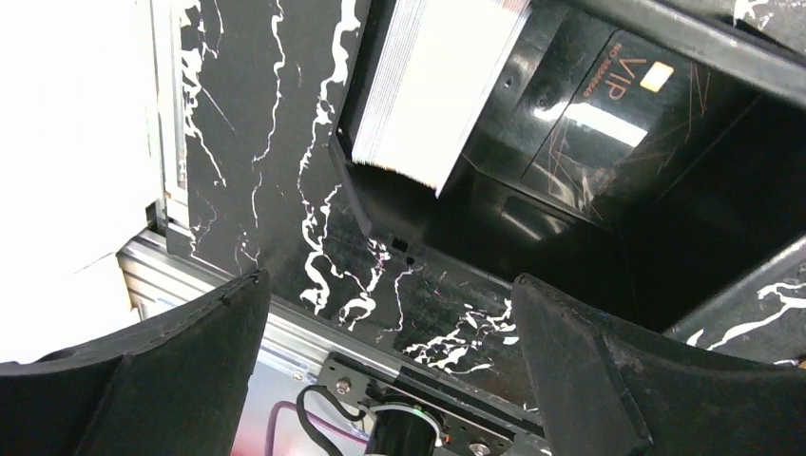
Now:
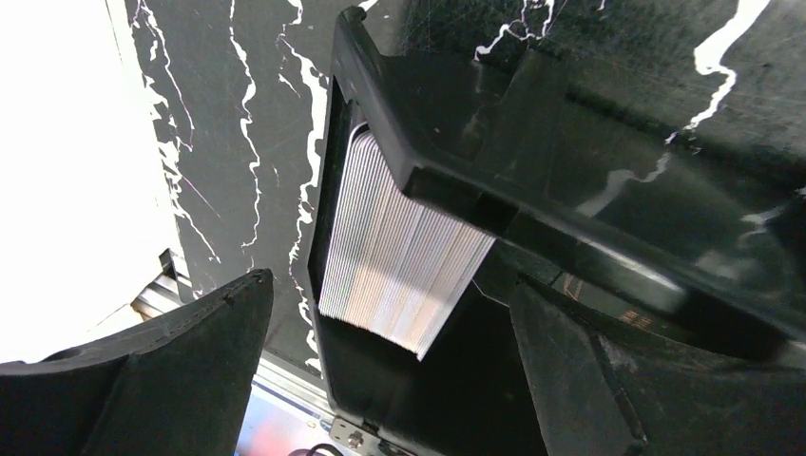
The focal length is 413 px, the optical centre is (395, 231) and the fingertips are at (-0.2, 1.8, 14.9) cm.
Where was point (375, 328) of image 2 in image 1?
[401, 167]
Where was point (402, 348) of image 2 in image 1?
[423, 186]
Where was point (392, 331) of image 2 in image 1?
[419, 162]
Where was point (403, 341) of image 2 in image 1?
[425, 178]
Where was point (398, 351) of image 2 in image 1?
[419, 191]
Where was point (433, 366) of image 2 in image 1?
[447, 212]
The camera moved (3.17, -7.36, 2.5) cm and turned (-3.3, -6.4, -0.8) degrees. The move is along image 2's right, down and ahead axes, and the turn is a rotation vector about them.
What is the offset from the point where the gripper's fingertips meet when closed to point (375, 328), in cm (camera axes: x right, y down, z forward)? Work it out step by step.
In image 1: (401, 167)
Lens distortion: small
Corrected for the turn = (401, 167) rotated by (3.3, 6.4, 0.8) degrees = (449, 142)
Disparity in y = 142 − 328 = -186 px
Pixels from centre = 142 − 231 = -89 px
Depth = (focal length × move down − pixels from centre × move ahead) ÷ disparity = (413 × (-7.36) − (-89) × 2.5) ÷ (-186) = (-3039.68 − (-222.5)) ÷ (-186) = -2817.18 ÷ (-186) = 15.1 cm
Right of the camera = (x − centre x) × depth ÷ focal length = (375 − 395) × 15.1 ÷ 413 = -0.7 cm
Down from the camera = (y − centre y) × depth ÷ focal length = (328 − 231) × 15.1 ÷ 413 = 3.5 cm
Offset = (right, down, depth) − fingertips = (-0.7, 3.5, 15.1) − (-0.2, 1.8, 14.9) = (-0.5, 1.7, 0.2) cm
Would closing now pinch that exact spot? maybe
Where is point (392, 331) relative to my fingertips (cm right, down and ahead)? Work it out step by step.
In image 1: (419, 162)
Lens distortion: small
Corrected for the turn = (419, 162) rotated by (3.3, 6.4, 0.8) degrees = (468, 137)
Disparity in y = 137 − 331 = -194 px
Pixels from centre = 137 − 231 = -94 px
Depth = (focal length × move down − pixels from centre × move ahead) ÷ disparity = (413 × (-7.36) − (-94) × 2.5) ÷ (-194) = (-3039.68 − (-235)) ÷ (-194) = -2804.68 ÷ (-194) = 14.5 cm
Right of the camera = (x − centre x) × depth ÷ focal length = (392 − 395) × 14.5 ÷ 413 = -0.1 cm
Down from the camera = (y − centre y) × depth ÷ focal length = (331 − 231) × 14.5 ÷ 413 = 3.5 cm
Offset = (right, down, depth) − fingertips = (-0.1, 3.5, 14.5) − (-0.2, 1.8, 14.9) = (0.1, 1.7, -0.4) cm
Would closing now pinch that exact spot? yes
